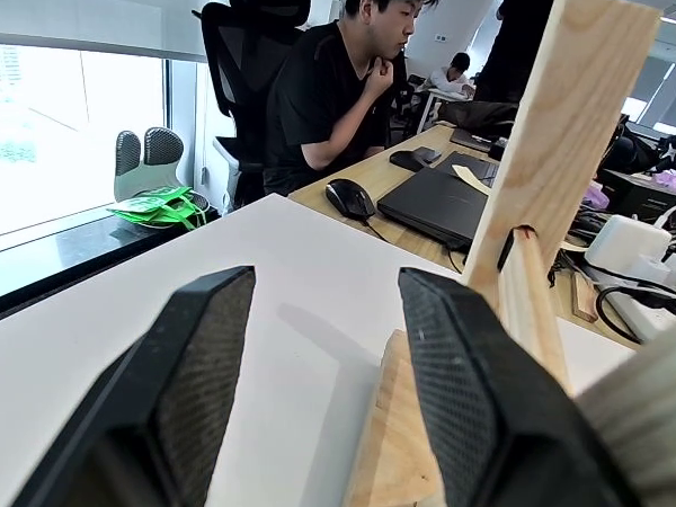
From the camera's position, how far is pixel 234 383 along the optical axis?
8.3 centimetres

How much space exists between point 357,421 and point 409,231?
35.3cm

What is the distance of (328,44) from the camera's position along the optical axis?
37.94 inches

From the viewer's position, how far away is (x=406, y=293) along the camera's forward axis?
0.325 feet

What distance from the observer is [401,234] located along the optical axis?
0.52 meters

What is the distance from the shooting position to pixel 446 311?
7.0cm

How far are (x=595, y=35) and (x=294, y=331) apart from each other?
251mm

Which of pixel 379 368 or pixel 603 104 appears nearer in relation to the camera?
pixel 603 104

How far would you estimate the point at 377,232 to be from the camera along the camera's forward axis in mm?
511

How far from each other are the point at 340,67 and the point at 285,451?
100.9 centimetres

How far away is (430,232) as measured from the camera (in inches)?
20.98

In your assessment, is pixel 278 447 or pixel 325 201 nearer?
pixel 278 447

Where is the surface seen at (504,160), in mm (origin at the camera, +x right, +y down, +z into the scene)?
(78, -43, 165)

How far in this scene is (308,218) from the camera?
1.555 feet

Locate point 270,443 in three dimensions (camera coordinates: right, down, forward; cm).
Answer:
(-4.1, 11.6, 20.4)

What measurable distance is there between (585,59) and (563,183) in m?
0.05

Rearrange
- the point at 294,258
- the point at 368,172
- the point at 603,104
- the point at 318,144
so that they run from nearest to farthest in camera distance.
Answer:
the point at 603,104 < the point at 294,258 < the point at 368,172 < the point at 318,144

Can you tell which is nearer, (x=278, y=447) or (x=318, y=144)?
(x=278, y=447)

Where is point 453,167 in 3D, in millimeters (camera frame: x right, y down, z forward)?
(283, -211, 859)

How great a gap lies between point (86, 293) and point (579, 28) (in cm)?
34.5

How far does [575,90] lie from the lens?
145mm

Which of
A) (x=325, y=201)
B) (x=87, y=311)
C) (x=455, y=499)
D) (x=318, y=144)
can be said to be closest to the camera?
(x=455, y=499)

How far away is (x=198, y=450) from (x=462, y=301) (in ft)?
0.20
